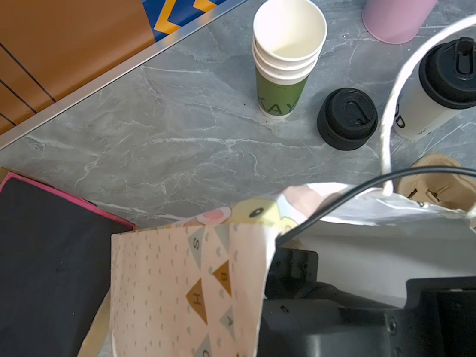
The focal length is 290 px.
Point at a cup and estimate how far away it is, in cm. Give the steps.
Pixel: (288, 22)
Edges: (253, 55), (318, 57)
Apparent span = √((318 − 253)² + (57 − 55)²) = 65 px
True span ≈ 7.8 cm
Distance from the camera = focal length × true span ÷ apparent span = 290 × 7.8 ÷ 65 = 34.8 cm
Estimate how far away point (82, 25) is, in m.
0.434
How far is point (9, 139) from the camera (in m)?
0.454
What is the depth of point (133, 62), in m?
0.498
